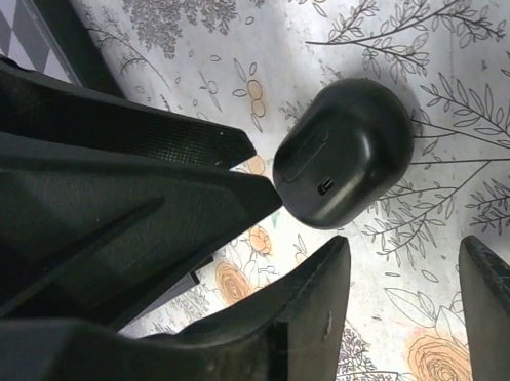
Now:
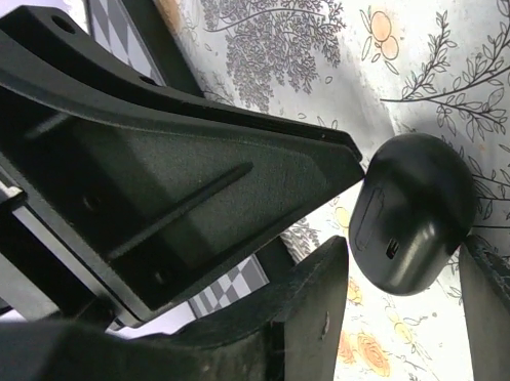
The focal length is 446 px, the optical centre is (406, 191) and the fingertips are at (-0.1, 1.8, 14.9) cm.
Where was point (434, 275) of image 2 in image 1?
[360, 209]
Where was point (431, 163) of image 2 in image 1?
[373, 108]
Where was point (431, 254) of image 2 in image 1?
[363, 191]
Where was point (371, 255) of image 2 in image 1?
[300, 189]
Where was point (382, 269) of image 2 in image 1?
[308, 204]
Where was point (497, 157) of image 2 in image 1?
[417, 97]
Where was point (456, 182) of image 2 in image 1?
[396, 126]
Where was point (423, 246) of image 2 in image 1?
[358, 185]
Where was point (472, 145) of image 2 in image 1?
[395, 87]
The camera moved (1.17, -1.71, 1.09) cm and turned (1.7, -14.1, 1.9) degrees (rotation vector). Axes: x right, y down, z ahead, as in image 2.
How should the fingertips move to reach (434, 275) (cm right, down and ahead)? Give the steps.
Same point in image 1: (360, 209)
Lens distortion: small
With the camera's turn undone = (360, 209) rotated by (-1.7, 14.1, -1.9) degrees = (471, 222)
Parallax in y = 222 - 275 = -53 px
Pixels from centre = 222 - 191 = 31 px
Depth = (focal length × move down - pixels from centre × move ahead) / parallax = (446 × (-1.71) - 31 × 1.09) / (-53) = (-762.66 - 33.79) / (-53) = -796.45 / (-53) = 15.0 cm
Right of the camera = (x - centre x) × depth / focal length = (434 - 406) × 15.0 / 446 = 0.9 cm
Down from the camera = (y - centre y) × depth / focal length = (275 - 191) × 15.0 / 446 = 2.8 cm
Offset = (right, down, depth) - fingertips = (0.9, 2.8, 15.0) - (-0.1, 1.8, 14.9) = (1.0, 1.0, 0.1) cm
Is that point where the fingertips would close? yes
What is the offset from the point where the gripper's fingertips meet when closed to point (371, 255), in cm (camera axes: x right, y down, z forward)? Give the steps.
Same point in image 1: (300, 189)
Lens distortion: small
With the camera's turn undone = (300, 189) rotated by (-1.7, 14.1, -1.9) degrees = (412, 204)
Parallax in y = 204 - 255 = -51 px
Pixels from centre = 204 - 191 = 13 px
Depth = (focal length × move down - pixels from centre × move ahead) / parallax = (446 × (-1.71) - 13 × 1.09) / (-51) = (-762.66 - 14.17) / (-51) = -776.83 / (-51) = 15.2 cm
Right of the camera = (x - centre x) × depth / focal length = (371 - 406) × 15.2 / 446 = -1.2 cm
Down from the camera = (y - centre y) × depth / focal length = (255 - 191) × 15.2 / 446 = 2.2 cm
Offset = (right, down, depth) - fingertips = (-1.2, 2.2, 15.2) - (-0.1, 1.8, 14.9) = (-1.1, 0.4, 0.3) cm
Is that point where the fingertips would close? yes
